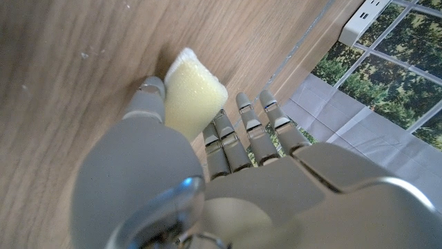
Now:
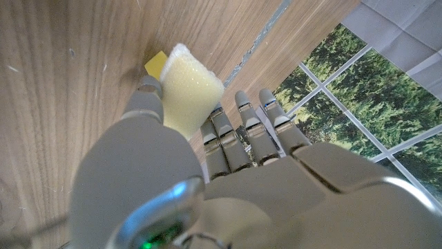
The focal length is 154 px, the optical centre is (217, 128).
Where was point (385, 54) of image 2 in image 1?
[309, 132]
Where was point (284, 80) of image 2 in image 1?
[248, 146]
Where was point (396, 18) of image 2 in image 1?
[310, 110]
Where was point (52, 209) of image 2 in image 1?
out of view
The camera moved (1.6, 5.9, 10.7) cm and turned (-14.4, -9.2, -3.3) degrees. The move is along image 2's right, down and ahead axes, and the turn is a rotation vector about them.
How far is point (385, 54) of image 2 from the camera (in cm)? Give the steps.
In image 1: (309, 132)
Lens distortion: small, but non-square pixels can throw off triangulation
Depth by eye ≈ 33.8 cm
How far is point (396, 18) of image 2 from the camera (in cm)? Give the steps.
In image 1: (310, 110)
Lens distortion: small, but non-square pixels can throw off triangulation
Depth by eye ≈ 32.6 cm
